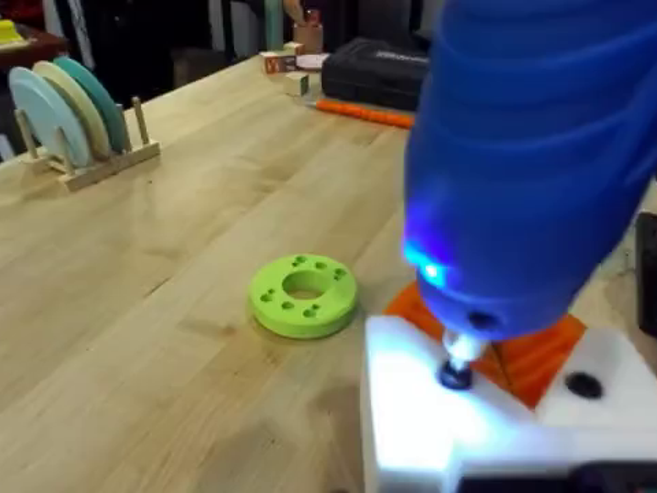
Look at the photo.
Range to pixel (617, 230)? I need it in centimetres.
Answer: Around 8.6 cm.
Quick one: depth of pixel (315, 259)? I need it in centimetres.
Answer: 43.7 cm from the camera.
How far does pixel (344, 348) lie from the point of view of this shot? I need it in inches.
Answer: About 15.1 in.
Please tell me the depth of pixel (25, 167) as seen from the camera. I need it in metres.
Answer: It's 0.604 m away.
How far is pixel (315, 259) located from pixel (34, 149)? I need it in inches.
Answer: That's roughly 15.0 in.
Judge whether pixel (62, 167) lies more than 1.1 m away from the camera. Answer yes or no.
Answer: No.
